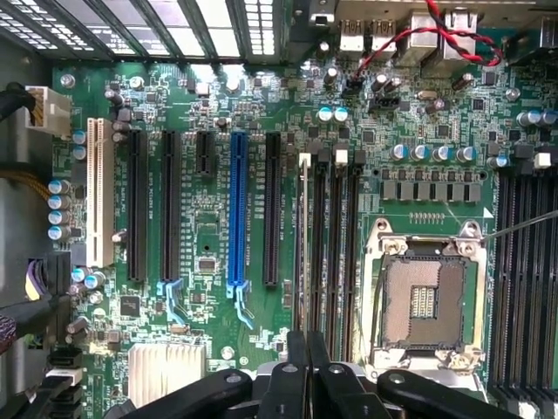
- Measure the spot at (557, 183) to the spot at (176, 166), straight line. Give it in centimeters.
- Around 23 cm
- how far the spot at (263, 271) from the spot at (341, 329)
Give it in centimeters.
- Around 6 cm
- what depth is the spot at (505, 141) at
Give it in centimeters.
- Around 21 cm
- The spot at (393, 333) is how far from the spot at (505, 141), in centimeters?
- Around 14 cm
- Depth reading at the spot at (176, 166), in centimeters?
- Around 21 cm
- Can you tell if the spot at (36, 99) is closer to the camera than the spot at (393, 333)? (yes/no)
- Yes
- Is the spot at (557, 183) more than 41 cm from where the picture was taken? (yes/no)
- No
